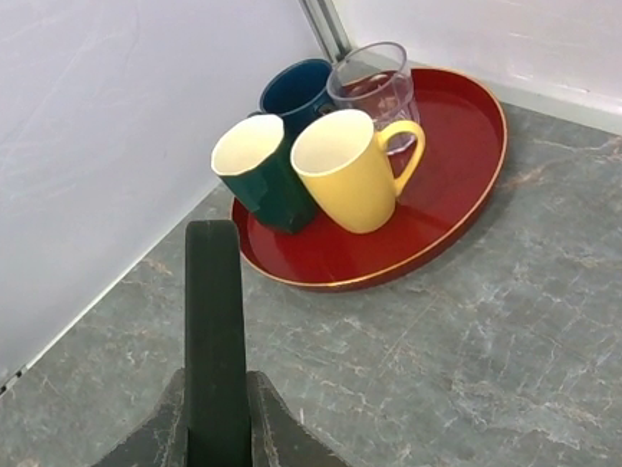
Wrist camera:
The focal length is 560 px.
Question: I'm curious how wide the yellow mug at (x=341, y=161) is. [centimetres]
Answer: 11.1cm

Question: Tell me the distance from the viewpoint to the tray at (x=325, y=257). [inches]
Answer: 22.8in

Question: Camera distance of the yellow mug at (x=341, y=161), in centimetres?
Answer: 50.1cm

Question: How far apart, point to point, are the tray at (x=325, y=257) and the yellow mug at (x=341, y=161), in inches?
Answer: 4.4in

